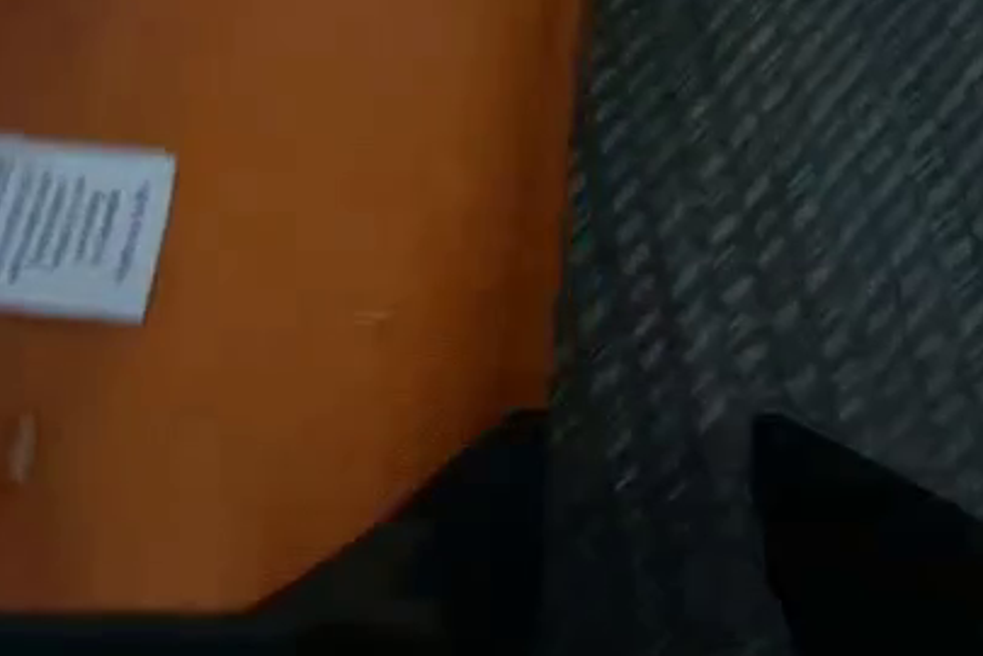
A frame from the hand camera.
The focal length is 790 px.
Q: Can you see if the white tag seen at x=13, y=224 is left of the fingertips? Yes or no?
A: Yes
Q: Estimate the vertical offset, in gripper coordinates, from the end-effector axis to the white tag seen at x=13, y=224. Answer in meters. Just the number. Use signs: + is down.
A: -0.025
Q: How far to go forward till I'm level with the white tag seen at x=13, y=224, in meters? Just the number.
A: 0.024
